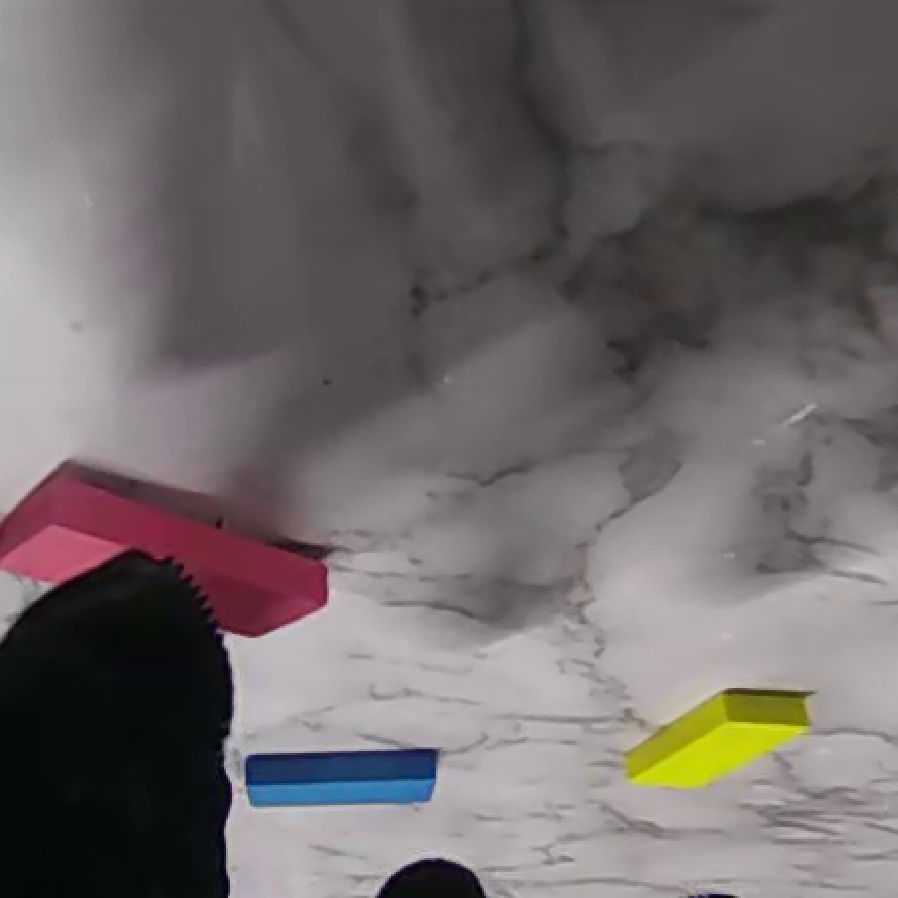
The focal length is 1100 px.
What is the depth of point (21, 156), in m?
0.10
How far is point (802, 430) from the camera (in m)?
0.14
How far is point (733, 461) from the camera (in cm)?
14.7
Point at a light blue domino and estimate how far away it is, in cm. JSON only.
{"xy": [299, 779], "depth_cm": 25.0}
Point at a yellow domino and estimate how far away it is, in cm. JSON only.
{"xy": [739, 725], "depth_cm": 22.5}
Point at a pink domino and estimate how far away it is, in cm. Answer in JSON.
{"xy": [75, 523], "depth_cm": 14.1}
